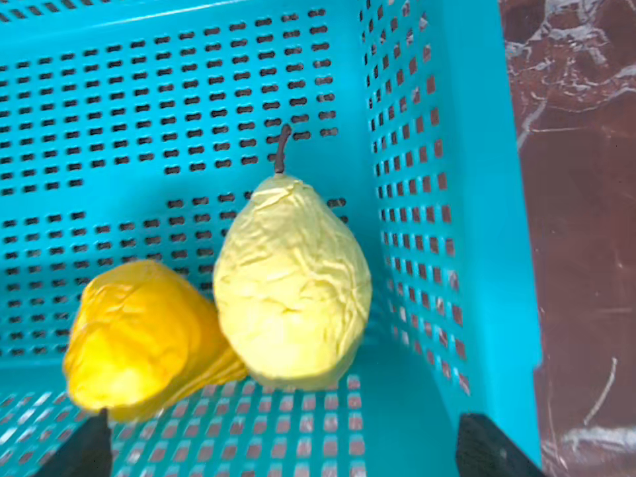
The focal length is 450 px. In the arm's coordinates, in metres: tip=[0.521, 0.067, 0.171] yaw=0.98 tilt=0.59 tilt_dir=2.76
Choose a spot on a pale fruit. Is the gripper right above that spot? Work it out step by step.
Pale fruit: at (290, 282)
Going straight down, the gripper lands at: (313, 347)
Error right in the picture ≈ -0.009 m
Error up in the picture ≈ 0.023 m
Picture right, in the arm's axes = (cos(yaw), sin(yaw)) = (cos(0.98), sin(0.98)) = (0.557, 0.830)
Picture up, in the arm's axes = (-sin(yaw), cos(yaw)) = (-0.830, 0.557)
Move = error right × picture right + error up × picture up = -0.009 × (0.557, 0.830) + 0.023 × (-0.830, 0.557) = (-0.024, 0.005) m
Target = tip + move = (0.521, 0.067) + (-0.024, 0.005) = (0.497, 0.072) m
Distance to move = √((-0.024)² + 0.005²) = 0.025 m
Lined up (within 0.02 m)? 0.025 ≥ 0.02, so no
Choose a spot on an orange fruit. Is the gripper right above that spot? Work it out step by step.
Orange fruit: at (140, 337)
Going straight down, the gripper lands at: (313, 347)
Error right in the picture ≈ -0.073 m
Error up in the picture ≈ 0.000 m
Picture right, in the arm's axes = (cos(yaw), sin(yaw)) = (cos(0.98), sin(0.98)) = (0.557, 0.830)
Picture up, in the arm's axes = (-sin(yaw), cos(yaw)) = (-0.830, 0.557)
Move = error right × picture right + error up × picture up = -0.073 × (0.557, 0.830) + 0.000 × (-0.830, 0.557) = (-0.041, -0.061) m
Target = tip + move = (0.521, 0.067) + (-0.041, -0.061) = (0.480, 0.006) m
Distance to move = √((-0.041)² + (-0.061)²) = 0.073 m
Lined up (within 0.02 m)? 0.073 ≥ 0.02, so no
